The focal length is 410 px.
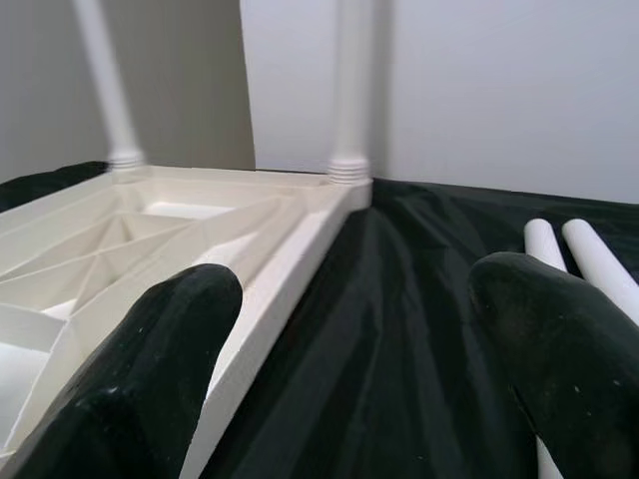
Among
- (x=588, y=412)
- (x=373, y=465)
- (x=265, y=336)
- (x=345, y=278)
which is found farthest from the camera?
(x=345, y=278)

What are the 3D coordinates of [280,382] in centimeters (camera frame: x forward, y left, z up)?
(25.0, 2.4, -9.2)

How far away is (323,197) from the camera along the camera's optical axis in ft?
1.49

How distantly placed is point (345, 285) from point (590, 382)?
0.955 feet

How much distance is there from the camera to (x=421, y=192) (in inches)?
21.80

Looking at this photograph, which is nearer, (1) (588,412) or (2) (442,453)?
(1) (588,412)

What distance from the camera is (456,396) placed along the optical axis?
0.779ft

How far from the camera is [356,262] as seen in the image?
0.39 meters

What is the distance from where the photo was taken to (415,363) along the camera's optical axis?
0.862 feet

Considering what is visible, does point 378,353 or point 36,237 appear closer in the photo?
point 378,353

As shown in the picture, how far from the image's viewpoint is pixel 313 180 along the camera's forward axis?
0.48 metres

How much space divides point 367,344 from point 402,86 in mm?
371

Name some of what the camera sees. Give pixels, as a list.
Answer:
- loose legs (589, 260)

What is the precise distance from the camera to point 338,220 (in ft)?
1.48

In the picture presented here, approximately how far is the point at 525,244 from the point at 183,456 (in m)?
0.40

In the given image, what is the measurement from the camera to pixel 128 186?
53.2 centimetres

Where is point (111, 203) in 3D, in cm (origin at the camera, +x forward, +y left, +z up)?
(50.2, 26.0, 3.9)

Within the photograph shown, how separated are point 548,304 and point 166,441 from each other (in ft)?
0.23
